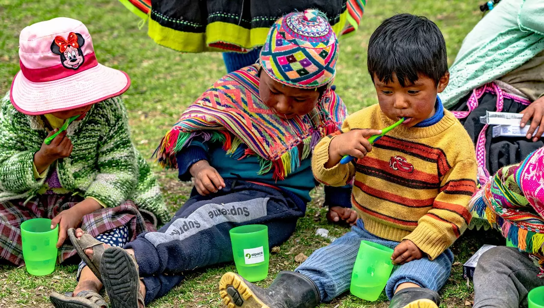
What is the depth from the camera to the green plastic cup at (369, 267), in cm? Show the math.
Edges: (380, 244), (363, 299)
Real size across the line of sight: about 23.4 cm
Size in pixels = sqrt((380 - 363)^2 + (299 - 244)^2) = 58 px
Focal length: about 600 px
Depth = focal length * real size / size in pixels = 600 * 23.4 / 58 = 242.1 cm
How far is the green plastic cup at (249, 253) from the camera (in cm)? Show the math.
Edges: (249, 224), (249, 281)
Real size across the line of sight: about 25.0 cm
Size in pixels = 281 - 224 = 57 px
Depth = focal length * real size / size in pixels = 600 * 25.0 / 57 = 263.2 cm
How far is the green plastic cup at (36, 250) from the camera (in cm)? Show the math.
Edges: (39, 218), (39, 275)
Real size across the line of sight: about 26.0 cm
Size in pixels = 275 - 218 = 57 px
Depth = focal length * real size / size in pixels = 600 * 26.0 / 57 = 273.7 cm
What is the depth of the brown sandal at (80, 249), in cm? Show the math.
Edges: (69, 229), (102, 281)
Real size across the line of sight: about 24.4 cm
Size in pixels = sqrt((102 - 69)^2 + (281 - 229)^2) = 62 px
Depth = focal length * real size / size in pixels = 600 * 24.4 / 62 = 236.1 cm
